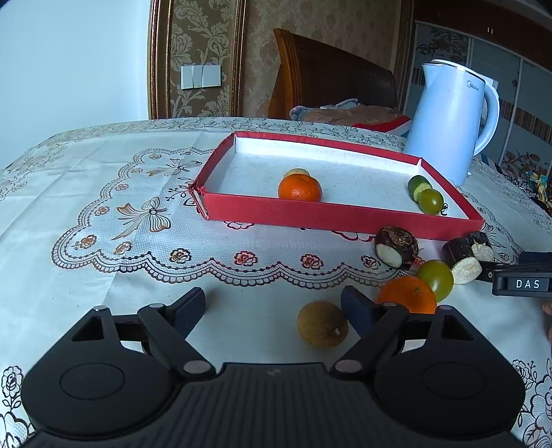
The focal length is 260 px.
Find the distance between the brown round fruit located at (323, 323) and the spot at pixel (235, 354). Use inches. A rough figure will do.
Approximately 2 inches.
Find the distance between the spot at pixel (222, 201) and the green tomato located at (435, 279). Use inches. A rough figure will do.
Approximately 7 inches.
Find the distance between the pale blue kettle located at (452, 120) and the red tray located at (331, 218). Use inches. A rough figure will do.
Approximately 14 inches.
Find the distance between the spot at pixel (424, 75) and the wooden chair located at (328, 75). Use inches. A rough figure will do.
Approximately 44 inches.
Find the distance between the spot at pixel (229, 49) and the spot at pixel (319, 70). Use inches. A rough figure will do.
Approximately 23 inches.
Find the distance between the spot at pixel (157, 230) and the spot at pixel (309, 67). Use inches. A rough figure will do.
Approximately 51 inches.
